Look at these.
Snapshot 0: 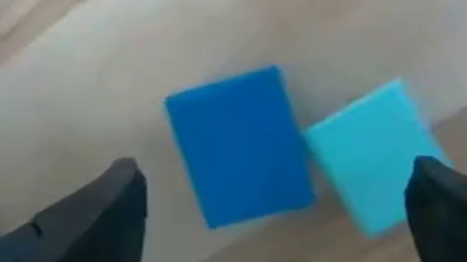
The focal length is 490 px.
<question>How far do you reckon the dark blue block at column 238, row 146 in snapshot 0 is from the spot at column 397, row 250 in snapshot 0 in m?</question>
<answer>0.073</answer>
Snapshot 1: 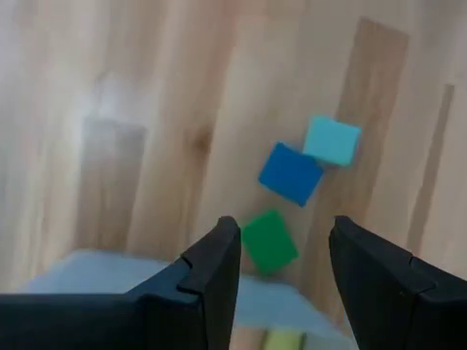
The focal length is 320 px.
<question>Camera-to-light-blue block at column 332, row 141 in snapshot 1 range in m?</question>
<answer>0.218</answer>
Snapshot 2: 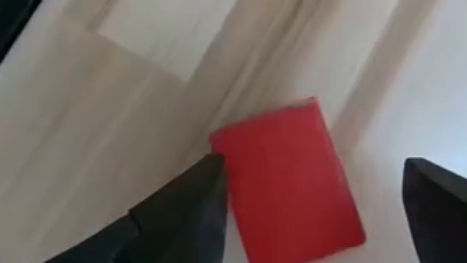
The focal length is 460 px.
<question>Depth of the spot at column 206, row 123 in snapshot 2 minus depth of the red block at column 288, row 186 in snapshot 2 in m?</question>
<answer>0.022</answer>
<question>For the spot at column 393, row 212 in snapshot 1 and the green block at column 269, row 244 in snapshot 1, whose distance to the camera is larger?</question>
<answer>spot at column 393, row 212 in snapshot 1</answer>
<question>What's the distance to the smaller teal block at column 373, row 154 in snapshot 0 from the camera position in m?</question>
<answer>0.132</answer>
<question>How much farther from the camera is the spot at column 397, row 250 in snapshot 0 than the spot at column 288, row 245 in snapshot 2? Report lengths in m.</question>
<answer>0.048</answer>
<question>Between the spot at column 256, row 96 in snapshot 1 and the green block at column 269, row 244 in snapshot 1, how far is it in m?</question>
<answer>0.104</answer>
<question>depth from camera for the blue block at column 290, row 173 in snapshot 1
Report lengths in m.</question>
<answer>0.214</answer>
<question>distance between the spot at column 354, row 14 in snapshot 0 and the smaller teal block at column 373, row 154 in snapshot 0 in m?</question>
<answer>0.040</answer>
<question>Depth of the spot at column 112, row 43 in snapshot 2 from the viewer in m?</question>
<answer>0.144</answer>
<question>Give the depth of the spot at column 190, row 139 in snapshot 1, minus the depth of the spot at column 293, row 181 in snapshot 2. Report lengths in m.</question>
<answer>0.102</answer>
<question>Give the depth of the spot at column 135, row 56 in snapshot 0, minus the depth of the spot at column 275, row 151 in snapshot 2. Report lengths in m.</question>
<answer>0.022</answer>
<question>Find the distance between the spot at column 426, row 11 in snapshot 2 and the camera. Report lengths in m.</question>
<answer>0.134</answer>
